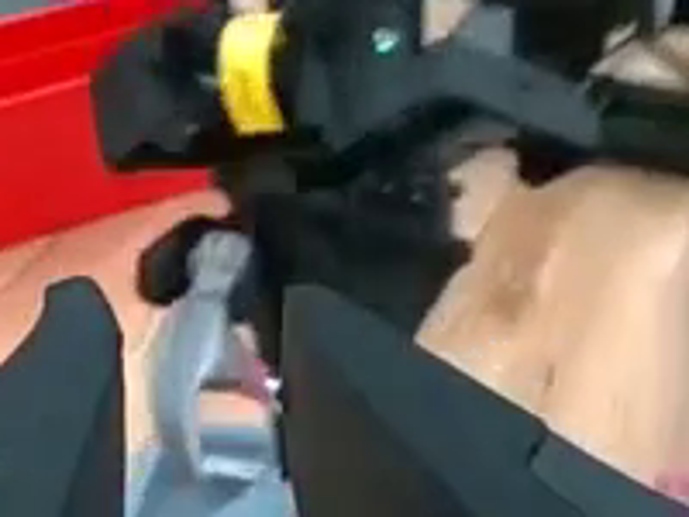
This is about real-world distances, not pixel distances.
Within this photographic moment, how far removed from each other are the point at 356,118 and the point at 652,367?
312mm

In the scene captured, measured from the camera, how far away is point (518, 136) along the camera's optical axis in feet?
1.018

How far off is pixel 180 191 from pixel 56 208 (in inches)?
3.18

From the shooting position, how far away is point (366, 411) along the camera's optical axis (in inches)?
3.33

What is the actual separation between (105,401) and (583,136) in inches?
9.87

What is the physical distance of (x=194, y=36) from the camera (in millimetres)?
333

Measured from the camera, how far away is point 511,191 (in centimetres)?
69.4

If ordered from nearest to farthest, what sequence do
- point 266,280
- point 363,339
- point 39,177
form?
point 363,339 → point 266,280 → point 39,177

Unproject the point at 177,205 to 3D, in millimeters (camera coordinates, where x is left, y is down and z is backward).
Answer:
(102, -32, -676)

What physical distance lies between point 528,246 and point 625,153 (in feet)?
0.320

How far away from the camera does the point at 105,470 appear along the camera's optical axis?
83 millimetres

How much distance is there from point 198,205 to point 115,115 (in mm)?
330

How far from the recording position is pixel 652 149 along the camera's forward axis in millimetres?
697

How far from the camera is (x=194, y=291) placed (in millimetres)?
398

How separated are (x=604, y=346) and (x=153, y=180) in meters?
0.262

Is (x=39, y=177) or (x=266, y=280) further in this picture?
(x=39, y=177)

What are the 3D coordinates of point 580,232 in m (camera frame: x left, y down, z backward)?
(-0.126, -0.016, -0.665)

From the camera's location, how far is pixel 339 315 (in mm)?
105

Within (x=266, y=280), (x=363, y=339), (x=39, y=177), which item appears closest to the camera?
(x=363, y=339)

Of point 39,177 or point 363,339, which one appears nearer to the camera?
point 363,339

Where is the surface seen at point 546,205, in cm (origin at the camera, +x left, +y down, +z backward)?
(-11.2, -3.2, -68.5)

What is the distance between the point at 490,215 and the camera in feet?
2.216
